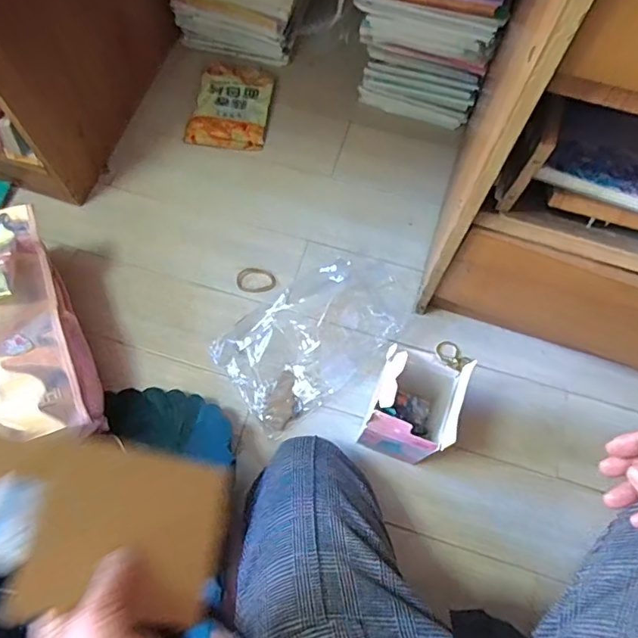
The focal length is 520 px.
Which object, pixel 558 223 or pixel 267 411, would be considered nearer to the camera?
pixel 558 223

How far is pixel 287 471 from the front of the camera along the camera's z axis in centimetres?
62.1

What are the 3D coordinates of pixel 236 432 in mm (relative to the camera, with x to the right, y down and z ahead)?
(-121, 167, 760)

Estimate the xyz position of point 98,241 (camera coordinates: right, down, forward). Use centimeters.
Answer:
(-37.1, -13.0, 86.5)

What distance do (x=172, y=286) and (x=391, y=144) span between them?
0.466 meters

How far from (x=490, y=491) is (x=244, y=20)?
0.882 meters

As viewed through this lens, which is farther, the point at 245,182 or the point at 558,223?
the point at 245,182

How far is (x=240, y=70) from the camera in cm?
98.7

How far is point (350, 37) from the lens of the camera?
1004 millimetres

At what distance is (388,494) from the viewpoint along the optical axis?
725 mm

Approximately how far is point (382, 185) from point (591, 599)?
2.179 feet

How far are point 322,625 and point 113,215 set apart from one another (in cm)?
71.5

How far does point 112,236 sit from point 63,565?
620 millimetres

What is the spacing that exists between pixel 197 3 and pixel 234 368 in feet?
2.175

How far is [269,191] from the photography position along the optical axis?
0.908m

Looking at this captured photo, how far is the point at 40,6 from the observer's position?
2.197 ft

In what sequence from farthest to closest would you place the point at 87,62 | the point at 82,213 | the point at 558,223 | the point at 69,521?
the point at 82,213, the point at 87,62, the point at 558,223, the point at 69,521

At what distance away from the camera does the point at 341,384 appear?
79.1 centimetres

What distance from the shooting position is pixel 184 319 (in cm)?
82.0

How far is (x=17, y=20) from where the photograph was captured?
0.639 meters

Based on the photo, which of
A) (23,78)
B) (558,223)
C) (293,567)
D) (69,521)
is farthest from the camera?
(23,78)

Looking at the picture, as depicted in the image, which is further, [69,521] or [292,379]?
[292,379]

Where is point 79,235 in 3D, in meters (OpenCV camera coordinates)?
(-0.403, -0.140, 0.867)
